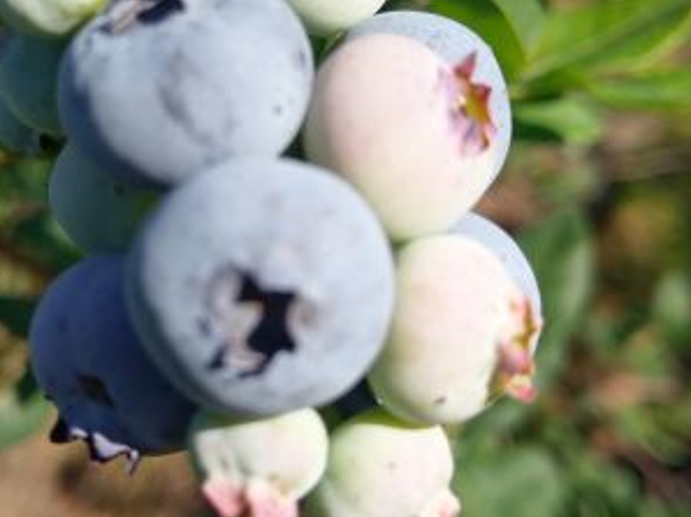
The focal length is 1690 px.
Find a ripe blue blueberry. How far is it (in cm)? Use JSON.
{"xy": [260, 286], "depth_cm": 9.9}
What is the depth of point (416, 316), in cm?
10.8
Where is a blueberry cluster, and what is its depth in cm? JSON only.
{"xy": [233, 119], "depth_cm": 10.2}
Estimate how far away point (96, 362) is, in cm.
10.9
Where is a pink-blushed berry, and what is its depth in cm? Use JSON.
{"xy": [404, 130], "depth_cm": 10.5}
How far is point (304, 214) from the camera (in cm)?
10.0
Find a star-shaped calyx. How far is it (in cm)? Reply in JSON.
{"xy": [253, 323], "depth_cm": 10.0}
